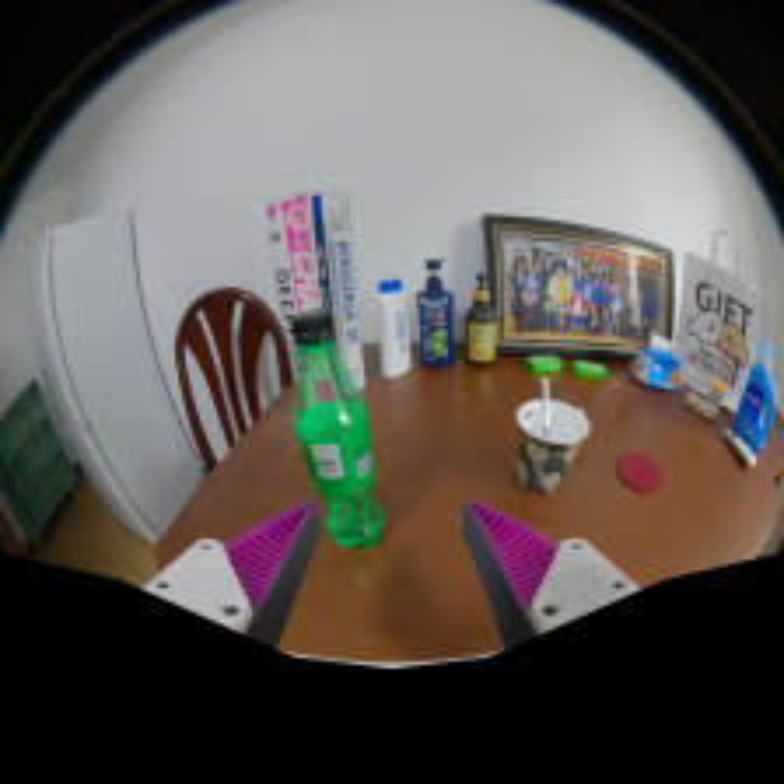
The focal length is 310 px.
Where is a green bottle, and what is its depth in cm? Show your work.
Pixel: (330, 414)
Edge pixels: (300, 436), (365, 425)
Apparent size = √((365 - 300)² + (436 - 425)²) = 66 px
True size ≈ 5.2 cm
Depth = focal length × true size / apparent size = 310 × 5.2 / 66 = 24.4 cm
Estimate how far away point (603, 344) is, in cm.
67.4
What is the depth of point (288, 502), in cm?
37.2
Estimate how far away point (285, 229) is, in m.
0.392
